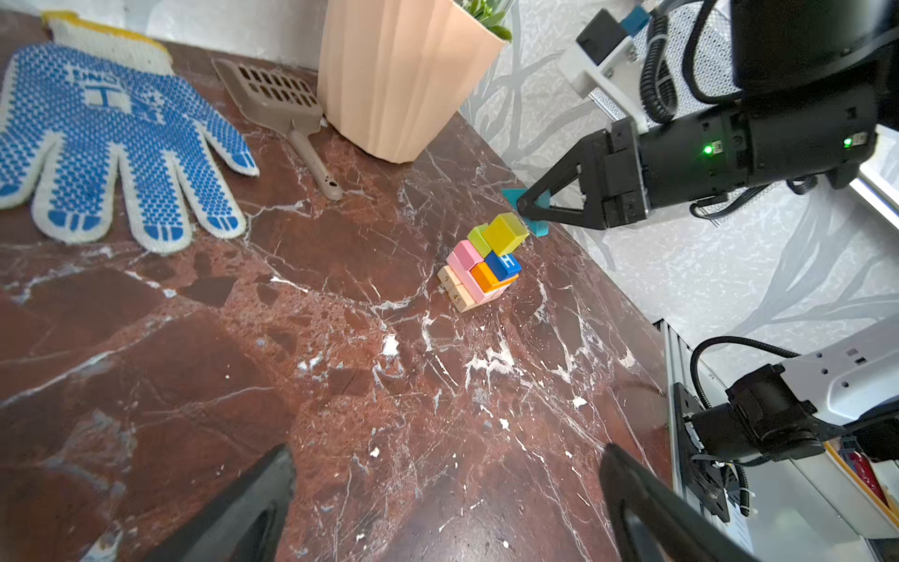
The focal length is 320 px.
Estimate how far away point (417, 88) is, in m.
0.342
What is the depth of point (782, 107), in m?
0.181
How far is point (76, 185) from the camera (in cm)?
19.2
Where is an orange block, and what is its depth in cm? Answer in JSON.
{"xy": [482, 274], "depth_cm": 33.0}
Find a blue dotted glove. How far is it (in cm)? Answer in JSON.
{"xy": [98, 120], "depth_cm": 22.4}
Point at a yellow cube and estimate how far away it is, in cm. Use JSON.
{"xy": [507, 232], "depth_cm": 31.7}
